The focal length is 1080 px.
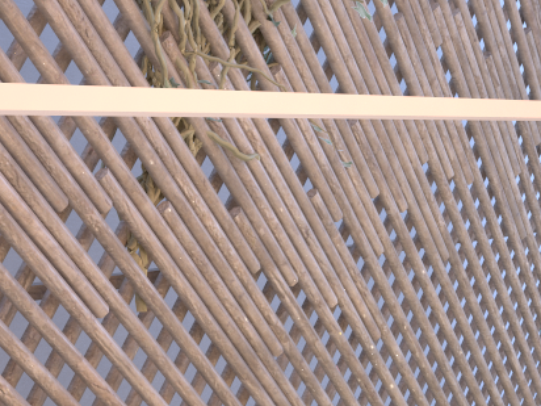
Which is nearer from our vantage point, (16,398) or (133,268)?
(16,398)

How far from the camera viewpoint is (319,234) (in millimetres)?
2885

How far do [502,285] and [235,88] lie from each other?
145cm

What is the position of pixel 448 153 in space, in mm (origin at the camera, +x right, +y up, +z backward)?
(497, 118, -3413)

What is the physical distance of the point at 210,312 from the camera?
8.37 ft

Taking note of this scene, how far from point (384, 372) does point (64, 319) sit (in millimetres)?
1339

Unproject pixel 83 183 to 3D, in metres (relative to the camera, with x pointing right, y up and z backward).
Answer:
(-0.36, 0.04, -2.24)

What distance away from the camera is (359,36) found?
3026mm

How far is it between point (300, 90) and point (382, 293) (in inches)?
24.8

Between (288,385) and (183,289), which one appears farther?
(288,385)

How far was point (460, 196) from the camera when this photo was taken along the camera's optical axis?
3513 millimetres

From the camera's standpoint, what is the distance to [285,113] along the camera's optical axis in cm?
48

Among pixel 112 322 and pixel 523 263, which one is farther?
pixel 523 263

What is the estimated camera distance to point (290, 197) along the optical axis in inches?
109

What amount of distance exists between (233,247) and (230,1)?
1.55 feet

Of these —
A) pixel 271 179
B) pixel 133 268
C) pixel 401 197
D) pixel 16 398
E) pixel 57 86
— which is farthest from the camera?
pixel 401 197

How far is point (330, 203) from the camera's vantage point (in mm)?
2920

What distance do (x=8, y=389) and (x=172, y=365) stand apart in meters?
0.47

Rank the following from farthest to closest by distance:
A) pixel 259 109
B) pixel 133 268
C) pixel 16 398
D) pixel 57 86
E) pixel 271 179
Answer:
pixel 271 179 → pixel 133 268 → pixel 16 398 → pixel 259 109 → pixel 57 86

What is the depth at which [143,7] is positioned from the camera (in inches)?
96.3

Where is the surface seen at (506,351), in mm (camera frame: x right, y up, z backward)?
(795, -471, -3814)

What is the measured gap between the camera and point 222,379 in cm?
256

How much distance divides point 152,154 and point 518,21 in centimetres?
169
